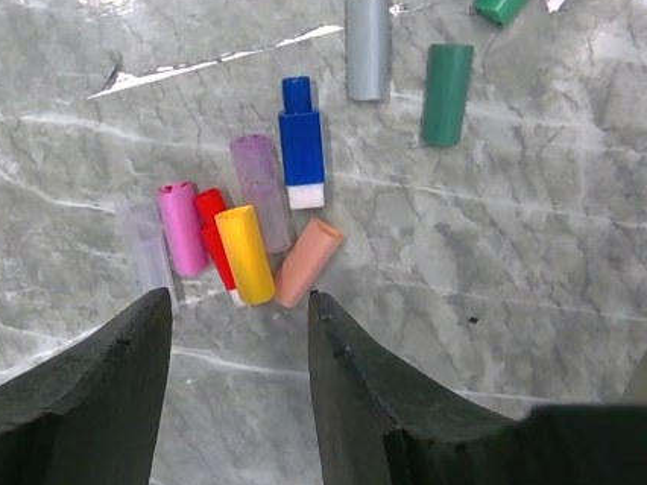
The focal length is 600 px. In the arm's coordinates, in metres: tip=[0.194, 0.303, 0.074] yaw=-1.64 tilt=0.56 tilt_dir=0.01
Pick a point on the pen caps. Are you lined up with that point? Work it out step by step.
Pen caps: pixel (246, 253)
Spot straight below the gripper: (248, 248)
Offset right in the image ≈ 0.000 m
Offset up in the image ≈ -0.001 m
Image right, in the arm's axes = (cos(yaw), sin(yaw)) = (cos(-1.64), sin(-1.64)) = (-0.069, -0.998)
Image up, in the arm's axes = (-sin(yaw), cos(yaw)) = (0.998, -0.069)
Move = offset right * image right + offset up * image up = 0.000 * (-0.069, -0.998) + (-0.001) * (0.998, -0.069) = (-0.001, 0.000) m
Target = tip + move = (0.194, 0.303) + (-0.001, 0.000) = (0.193, 0.303) m
Length of the move = sqrt((-0.001)^2 + 0.000^2) = 0.001 m
Lined up (within 0.02 m)? 0.001 < 0.02, so yes
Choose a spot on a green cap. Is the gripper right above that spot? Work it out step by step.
Green cap: pixel (447, 93)
Spot straight below the gripper: (248, 248)
Offset right in the image ≈ 0.061 m
Offset up in the image ≈ 0.047 m
Image right, in the arm's axes = (cos(yaw), sin(yaw)) = (cos(-1.64), sin(-1.64)) = (-0.069, -0.998)
Image up, in the arm's axes = (-sin(yaw), cos(yaw)) = (0.998, -0.069)
Move = offset right * image right + offset up * image up = 0.061 * (-0.069, -0.998) + 0.047 * (0.998, -0.069) = (0.043, -0.064) m
Target = tip + move = (0.194, 0.303) + (0.043, -0.064) = (0.237, 0.239) m
Length of the move = sqrt(0.043^2 + (-0.064)^2) = 0.077 m
Lined up (within 0.02 m)? 0.077 >= 0.02, so no
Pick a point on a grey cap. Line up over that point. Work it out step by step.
Grey cap: pixel (366, 26)
Spot straight below the gripper: (248, 248)
Offset right in the image ≈ 0.035 m
Offset up in the image ≈ 0.067 m
Image right, in the arm's axes = (cos(yaw), sin(yaw)) = (cos(-1.64), sin(-1.64)) = (-0.069, -0.998)
Image up, in the arm's axes = (-sin(yaw), cos(yaw)) = (0.998, -0.069)
Move = offset right * image right + offset up * image up = 0.035 * (-0.069, -0.998) + 0.067 * (0.998, -0.069) = (0.064, -0.040) m
Target = tip + move = (0.194, 0.303) + (0.064, -0.040) = (0.258, 0.263) m
Length of the move = sqrt(0.064^2 + (-0.040)^2) = 0.075 m
Lined up before moving (within 0.02 m)? 0.075 >= 0.02, so no
